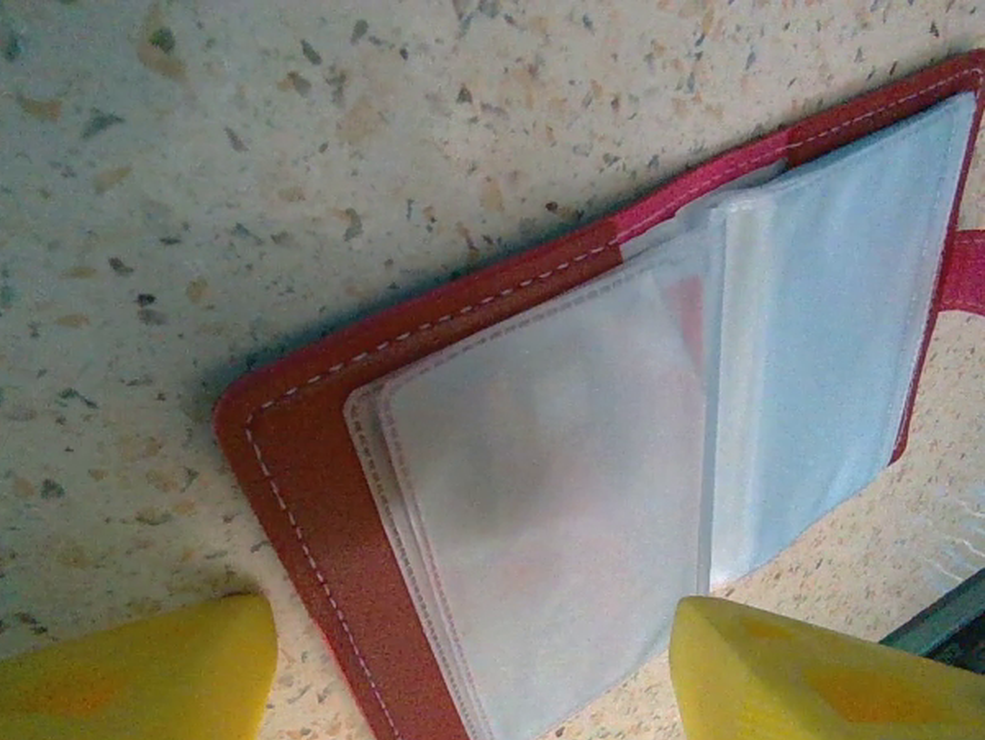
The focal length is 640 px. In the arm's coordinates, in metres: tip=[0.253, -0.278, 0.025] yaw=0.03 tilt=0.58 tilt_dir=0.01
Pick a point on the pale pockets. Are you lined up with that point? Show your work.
Pale pockets: pixel (592, 460)
Where the gripper would land: (444, 598)
Error right in the picture ≈ 0.027 m
Error up in the picture ≈ 0.017 m
Picture right, in the arm's axes = (cos(yaw), sin(yaw)) = (cos(0.03), sin(0.03)) = (1.000, 0.030)
Picture up, in the arm's axes = (-sin(yaw), cos(yaw)) = (-0.030, 1.000)
Move = error right × picture right + error up × picture up = 0.027 × (1.000, 0.030) + 0.017 × (-0.030, 1.000) = (0.026, 0.018) m
New position = tip + move = (0.253, -0.278) + (0.026, 0.018) = (0.279, -0.260) m
Length of the move = √(0.026² + 0.018²) = 0.032 m
Lined up (within 0.02 m)? 0.032 ≥ 0.02, so no
